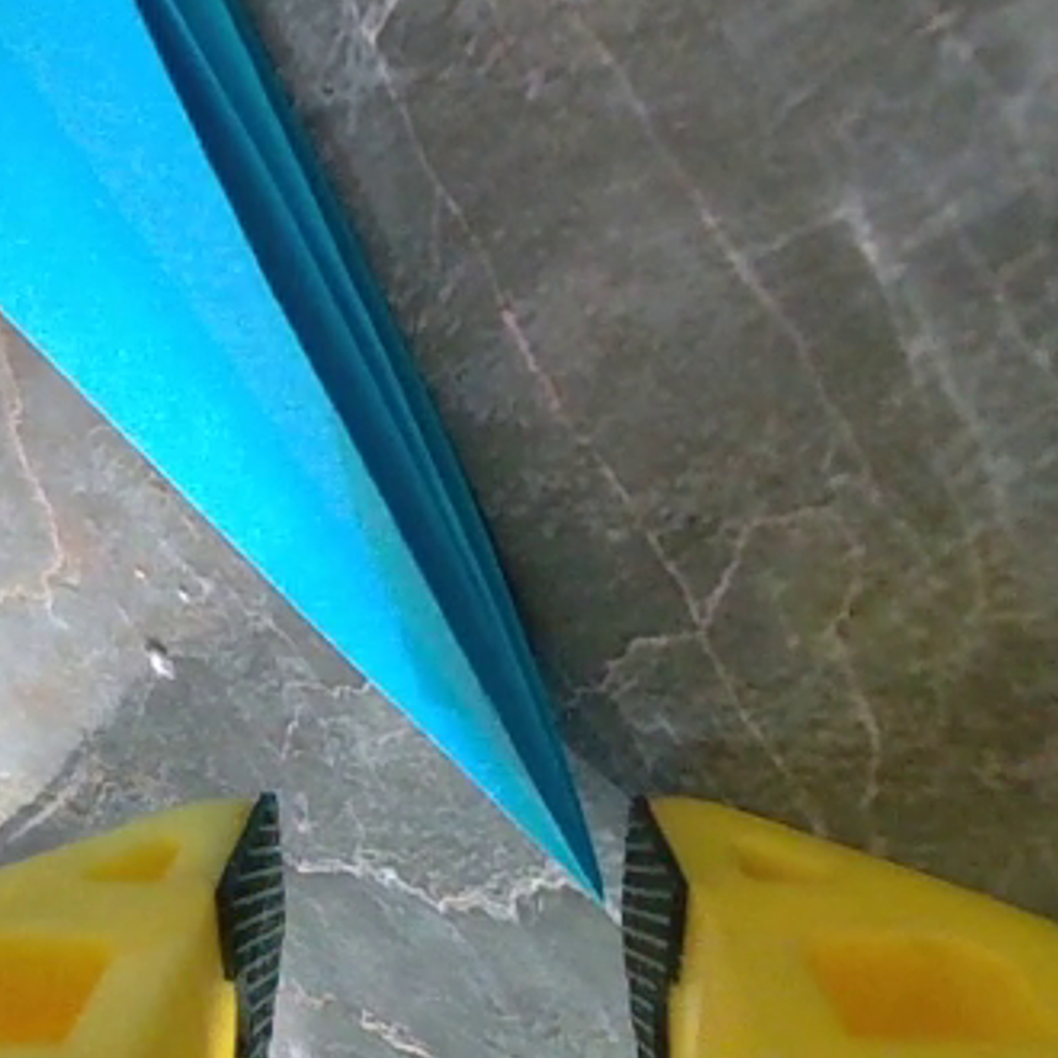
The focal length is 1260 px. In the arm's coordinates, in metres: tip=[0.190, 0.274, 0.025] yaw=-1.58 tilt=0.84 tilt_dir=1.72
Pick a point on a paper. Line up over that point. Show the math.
Paper: at (107, 209)
Where the gripper would land: (521, 811)
Error right in the picture ≈ -0.053 m
Error up in the picture ≈ 0.033 m
Picture right, in the arm's axes = (cos(yaw), sin(yaw)) = (cos(-1.58), sin(-1.58)) = (-0.009, -1.000)
Picture up, in the arm's axes = (-sin(yaw), cos(yaw)) = (1.000, -0.009)
Move = error right * picture right + error up * picture up = -0.053 * (-0.009, -1.000) + 0.033 * (1.000, -0.009) = (0.033, 0.053) m
New position = tip + move = (0.190, 0.274) + (0.033, 0.053) = (0.223, 0.327) m
Length of the move = sqrt(0.033^2 + 0.053^2) = 0.062 m
Lined up to begin with (within 0.02 m)? 0.062 >= 0.02, so no
